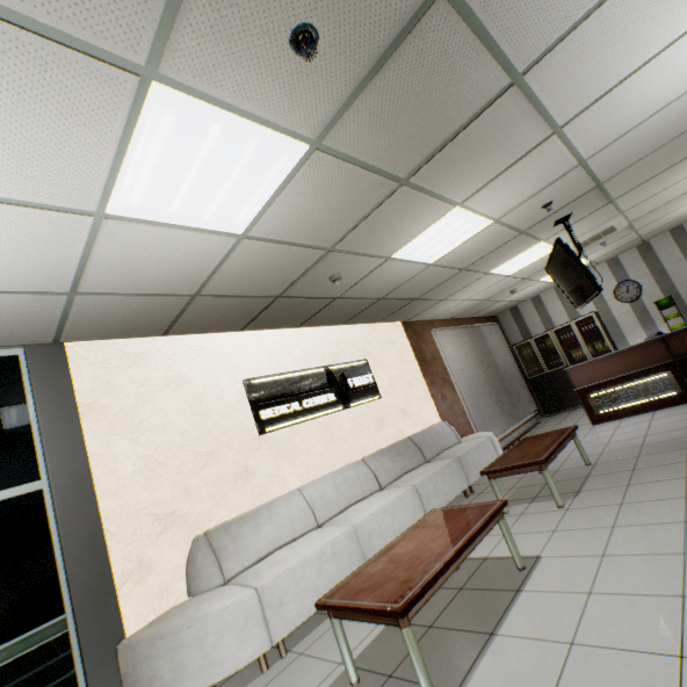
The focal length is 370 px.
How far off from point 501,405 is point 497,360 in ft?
4.68

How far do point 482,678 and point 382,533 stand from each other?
213 cm

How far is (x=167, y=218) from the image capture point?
2578 millimetres

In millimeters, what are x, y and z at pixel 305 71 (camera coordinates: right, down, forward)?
(-191, -1386, 1932)

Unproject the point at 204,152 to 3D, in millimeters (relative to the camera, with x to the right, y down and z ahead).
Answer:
(-799, -1098, 2180)

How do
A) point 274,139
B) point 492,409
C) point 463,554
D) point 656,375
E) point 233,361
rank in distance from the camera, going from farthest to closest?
point 492,409 > point 656,375 > point 233,361 > point 463,554 > point 274,139

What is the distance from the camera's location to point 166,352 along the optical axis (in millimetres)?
4330

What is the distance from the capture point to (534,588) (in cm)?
267

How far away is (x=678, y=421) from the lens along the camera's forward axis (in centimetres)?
537

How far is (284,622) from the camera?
308 centimetres

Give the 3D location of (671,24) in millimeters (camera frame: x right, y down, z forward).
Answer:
(2203, -2135, 2516)

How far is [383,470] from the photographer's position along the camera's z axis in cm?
540

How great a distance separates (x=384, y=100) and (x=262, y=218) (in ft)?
3.97

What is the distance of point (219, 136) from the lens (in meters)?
2.11

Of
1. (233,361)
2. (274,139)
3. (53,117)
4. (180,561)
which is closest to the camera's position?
(53,117)

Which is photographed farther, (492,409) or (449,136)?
(492,409)

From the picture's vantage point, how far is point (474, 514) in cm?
305

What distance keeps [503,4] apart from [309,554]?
166 inches

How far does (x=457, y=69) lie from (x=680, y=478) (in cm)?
414

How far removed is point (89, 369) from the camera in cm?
375

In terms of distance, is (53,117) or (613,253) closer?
(53,117)

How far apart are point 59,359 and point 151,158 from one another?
8.29 ft

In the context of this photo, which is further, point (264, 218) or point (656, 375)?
point (656, 375)
